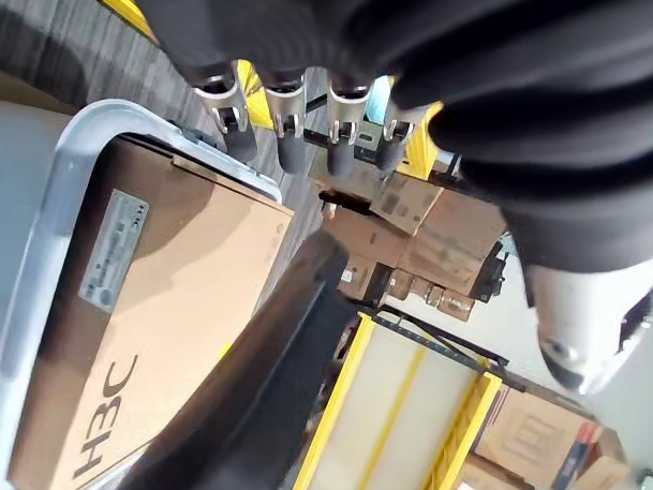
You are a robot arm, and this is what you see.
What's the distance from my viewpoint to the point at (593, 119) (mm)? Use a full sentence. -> The distance between the lens and the point at (593, 119) is 78 mm.
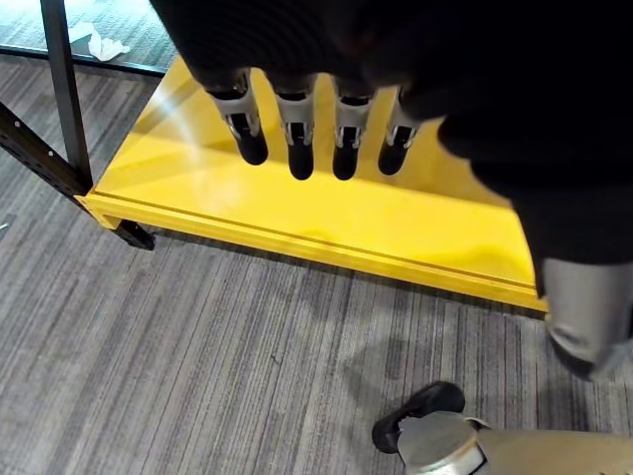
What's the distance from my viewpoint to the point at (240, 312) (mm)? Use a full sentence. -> The distance between the lens and the point at (240, 312) is 600 mm.
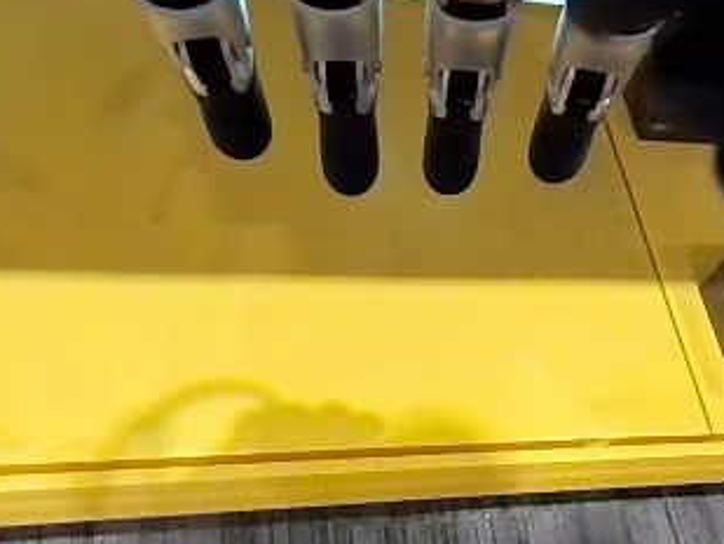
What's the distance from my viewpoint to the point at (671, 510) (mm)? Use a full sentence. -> The distance between the lens and the point at (671, 510) is 619 mm.
